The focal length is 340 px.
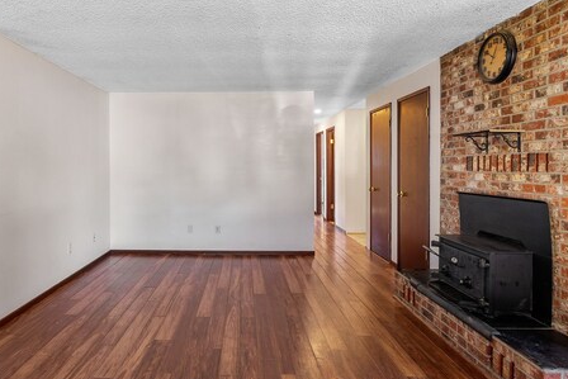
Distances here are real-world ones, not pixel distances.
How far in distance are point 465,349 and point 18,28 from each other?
13.4 feet

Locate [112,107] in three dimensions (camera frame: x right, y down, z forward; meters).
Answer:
(-2.62, -1.26, 4.73)

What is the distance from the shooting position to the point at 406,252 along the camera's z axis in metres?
4.49

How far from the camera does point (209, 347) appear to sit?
2.50m

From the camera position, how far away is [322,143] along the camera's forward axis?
8.42m

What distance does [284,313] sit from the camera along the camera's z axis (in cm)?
315

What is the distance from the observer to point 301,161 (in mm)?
5141

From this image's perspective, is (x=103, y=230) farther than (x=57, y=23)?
Yes

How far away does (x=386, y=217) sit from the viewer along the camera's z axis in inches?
197

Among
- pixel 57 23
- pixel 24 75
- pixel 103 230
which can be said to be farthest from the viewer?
pixel 103 230

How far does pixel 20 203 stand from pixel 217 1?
2488 mm

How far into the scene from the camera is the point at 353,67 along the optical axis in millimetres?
3856

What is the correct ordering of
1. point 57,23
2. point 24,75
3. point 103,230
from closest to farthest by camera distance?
1. point 57,23
2. point 24,75
3. point 103,230

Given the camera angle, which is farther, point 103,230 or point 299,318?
point 103,230

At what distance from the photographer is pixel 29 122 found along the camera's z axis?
9.37ft

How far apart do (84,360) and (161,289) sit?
1338 mm

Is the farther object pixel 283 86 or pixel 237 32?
pixel 283 86

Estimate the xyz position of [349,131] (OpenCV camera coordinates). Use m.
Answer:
(1.21, -1.15, 6.70)

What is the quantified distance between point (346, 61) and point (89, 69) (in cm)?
286

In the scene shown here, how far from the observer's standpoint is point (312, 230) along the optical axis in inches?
206

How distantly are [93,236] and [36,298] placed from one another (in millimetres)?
1340

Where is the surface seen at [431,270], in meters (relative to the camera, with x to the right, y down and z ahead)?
(1.39, 0.76, 3.60)

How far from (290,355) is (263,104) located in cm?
351
